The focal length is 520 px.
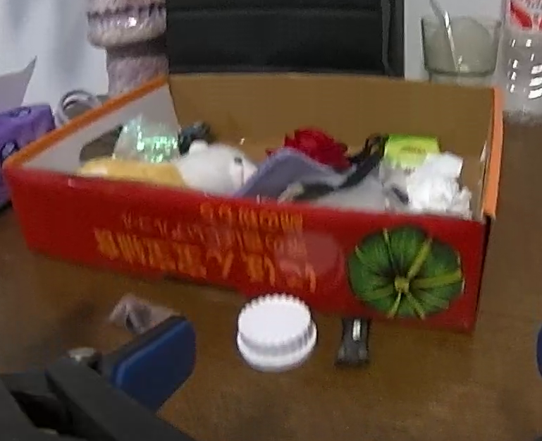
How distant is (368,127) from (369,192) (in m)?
0.16

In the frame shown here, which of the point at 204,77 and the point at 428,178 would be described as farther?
the point at 204,77

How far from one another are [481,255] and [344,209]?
6.9cm

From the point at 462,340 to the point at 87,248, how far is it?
0.822ft

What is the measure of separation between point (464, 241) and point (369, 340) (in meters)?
0.08

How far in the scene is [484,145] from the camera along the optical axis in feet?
1.41

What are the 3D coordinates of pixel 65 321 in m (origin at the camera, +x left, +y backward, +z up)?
(0.132, -0.311, -0.063)

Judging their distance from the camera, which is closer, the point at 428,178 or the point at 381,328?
the point at 381,328

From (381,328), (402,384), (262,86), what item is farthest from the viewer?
(262,86)

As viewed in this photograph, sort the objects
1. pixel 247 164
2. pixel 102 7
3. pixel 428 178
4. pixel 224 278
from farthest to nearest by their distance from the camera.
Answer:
pixel 102 7
pixel 247 164
pixel 428 178
pixel 224 278

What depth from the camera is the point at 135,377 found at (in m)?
0.10

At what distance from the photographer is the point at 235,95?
0.51 m

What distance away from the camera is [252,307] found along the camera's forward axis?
281mm

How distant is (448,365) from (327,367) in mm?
61

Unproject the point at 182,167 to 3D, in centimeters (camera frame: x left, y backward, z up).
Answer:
(6.2, -36.3, 3.6)

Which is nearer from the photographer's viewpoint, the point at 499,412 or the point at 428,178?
the point at 499,412

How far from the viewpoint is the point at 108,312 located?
1.035 ft

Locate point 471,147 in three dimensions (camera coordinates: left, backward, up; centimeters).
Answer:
(-17.5, -43.3, 6.4)

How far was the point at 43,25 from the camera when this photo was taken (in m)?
0.83

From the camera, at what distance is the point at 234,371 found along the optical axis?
0.866 feet

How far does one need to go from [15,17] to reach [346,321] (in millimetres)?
888

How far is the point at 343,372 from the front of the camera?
0.832 ft

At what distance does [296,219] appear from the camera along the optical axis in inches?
10.27
